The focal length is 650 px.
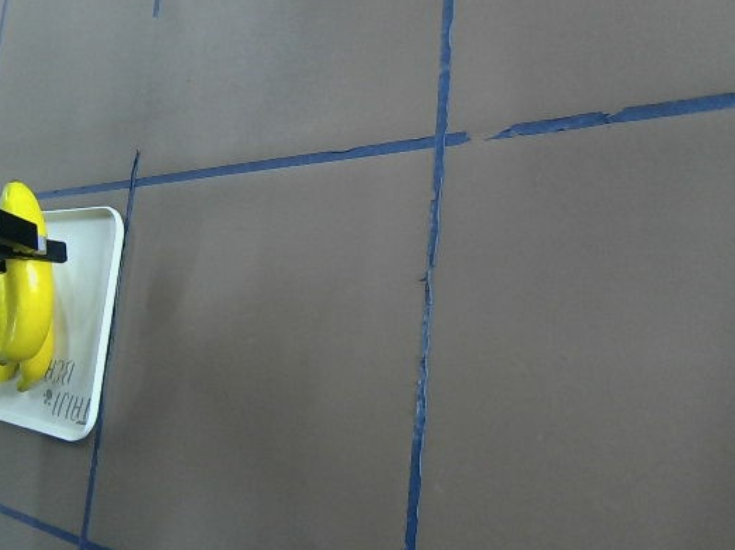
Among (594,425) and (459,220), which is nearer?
(594,425)

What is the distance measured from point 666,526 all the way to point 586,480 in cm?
5.1

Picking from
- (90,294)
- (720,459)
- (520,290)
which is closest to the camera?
(720,459)

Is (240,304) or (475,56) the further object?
(240,304)

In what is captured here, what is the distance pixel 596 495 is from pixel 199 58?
1.917ft

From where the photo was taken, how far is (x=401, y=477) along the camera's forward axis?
1.620 feet

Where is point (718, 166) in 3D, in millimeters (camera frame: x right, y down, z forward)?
(216, -67, 403)

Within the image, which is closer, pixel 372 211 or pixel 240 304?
pixel 372 211

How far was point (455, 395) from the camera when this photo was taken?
18.87 inches

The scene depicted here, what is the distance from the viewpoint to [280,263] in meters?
0.597

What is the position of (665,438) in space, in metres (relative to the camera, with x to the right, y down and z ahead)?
(0.180, 0.099, 0.399)

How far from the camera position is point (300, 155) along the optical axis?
604 millimetres

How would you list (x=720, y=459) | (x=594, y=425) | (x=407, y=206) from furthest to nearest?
(x=407, y=206), (x=594, y=425), (x=720, y=459)

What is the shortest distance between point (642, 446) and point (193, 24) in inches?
24.53

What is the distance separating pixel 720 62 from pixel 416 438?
32.8 centimetres

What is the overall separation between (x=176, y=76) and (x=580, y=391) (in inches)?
21.87

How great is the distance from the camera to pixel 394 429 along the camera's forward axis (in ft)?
1.653

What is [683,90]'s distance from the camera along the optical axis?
1.384 feet

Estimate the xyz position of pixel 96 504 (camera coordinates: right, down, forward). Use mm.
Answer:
(-290, 246, 695)

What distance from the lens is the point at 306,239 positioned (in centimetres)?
58.5

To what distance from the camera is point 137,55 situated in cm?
78.2

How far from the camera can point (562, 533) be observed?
16.67 inches

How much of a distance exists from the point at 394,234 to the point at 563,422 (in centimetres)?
19.6
